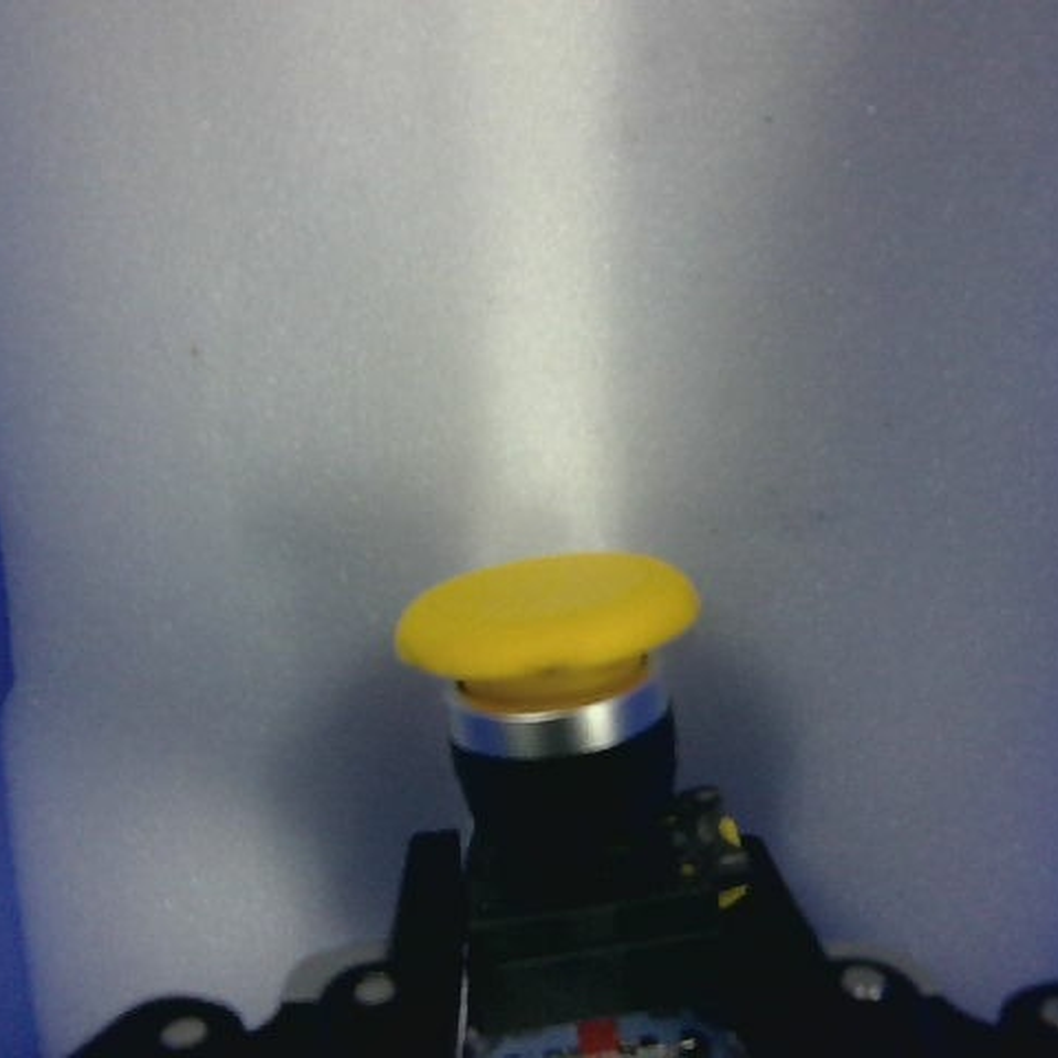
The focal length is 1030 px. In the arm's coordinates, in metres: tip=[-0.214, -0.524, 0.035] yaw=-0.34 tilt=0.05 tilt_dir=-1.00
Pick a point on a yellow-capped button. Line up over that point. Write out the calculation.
Yellow-capped button: pixel (558, 629)
Where the gripper would land: (586, 898)
Gap right in the image: about -0.005 m
Gap up in the image: about 0.048 m
Image right, in the arm's axes = (cos(yaw), sin(yaw)) = (cos(-0.34), sin(-0.34)) = (0.943, -0.333)
Image up, in the arm's axes = (-sin(yaw), cos(yaw)) = (0.333, 0.943)
Move = gap right * image right + gap up * image up = -0.005 * (0.943, -0.333) + 0.048 * (0.333, 0.943) = (0.011, 0.047) m
Goal = tip + move = (-0.214, -0.524) + (0.011, 0.047) = (-0.203, -0.477) m
Length of the move = sqrt(0.011^2 + 0.047^2) = 0.048 m
Lined up before moving (within 0.02 m)? 0.048 >= 0.02, so no
